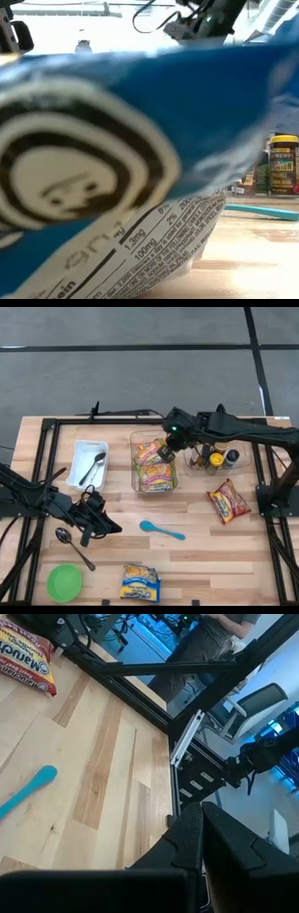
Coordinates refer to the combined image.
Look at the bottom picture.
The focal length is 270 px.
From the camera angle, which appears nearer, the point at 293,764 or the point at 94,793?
the point at 94,793

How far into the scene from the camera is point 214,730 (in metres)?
2.746

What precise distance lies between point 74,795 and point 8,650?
0.225 m

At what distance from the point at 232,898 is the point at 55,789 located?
326 mm

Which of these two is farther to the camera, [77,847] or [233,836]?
[77,847]

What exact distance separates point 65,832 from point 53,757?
11.2 cm

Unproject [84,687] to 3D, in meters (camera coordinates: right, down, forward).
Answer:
(-0.130, -0.153, 0.568)

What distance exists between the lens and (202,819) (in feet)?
0.286

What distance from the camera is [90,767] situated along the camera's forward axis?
16.89 inches

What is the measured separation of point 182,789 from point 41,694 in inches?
18.63

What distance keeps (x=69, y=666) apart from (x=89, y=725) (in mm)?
164

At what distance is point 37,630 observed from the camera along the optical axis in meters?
0.572

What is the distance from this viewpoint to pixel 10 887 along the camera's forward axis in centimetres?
3.7

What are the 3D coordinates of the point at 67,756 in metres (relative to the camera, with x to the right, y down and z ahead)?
(-0.118, -0.010, 0.411)

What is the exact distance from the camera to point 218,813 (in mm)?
91

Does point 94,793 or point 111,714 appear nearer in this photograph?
point 94,793

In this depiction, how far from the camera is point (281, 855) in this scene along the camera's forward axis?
0.200 ft

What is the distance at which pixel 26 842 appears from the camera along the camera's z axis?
29.2cm

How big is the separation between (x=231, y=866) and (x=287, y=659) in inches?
149.59

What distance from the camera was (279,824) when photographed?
41.36 inches

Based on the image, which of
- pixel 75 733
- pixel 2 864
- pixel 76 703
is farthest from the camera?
pixel 76 703

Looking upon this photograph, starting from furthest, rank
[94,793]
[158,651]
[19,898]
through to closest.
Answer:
[158,651]
[94,793]
[19,898]

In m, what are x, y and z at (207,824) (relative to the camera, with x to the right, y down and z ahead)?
(0.019, 0.019, 0.085)
